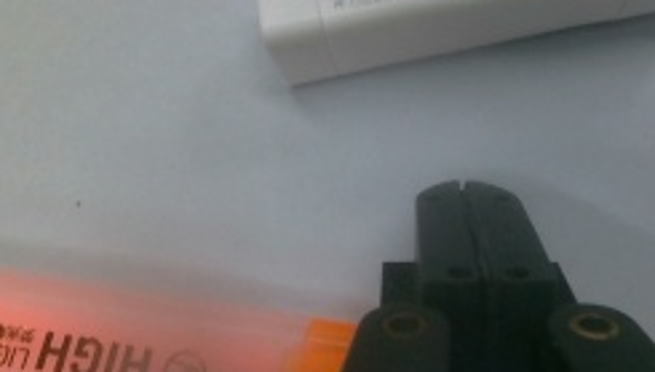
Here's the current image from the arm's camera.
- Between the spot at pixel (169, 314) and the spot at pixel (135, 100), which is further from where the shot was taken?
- the spot at pixel (135, 100)
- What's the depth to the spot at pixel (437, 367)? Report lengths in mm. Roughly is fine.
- 61 mm
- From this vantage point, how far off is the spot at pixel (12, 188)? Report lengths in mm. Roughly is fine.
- 132 mm
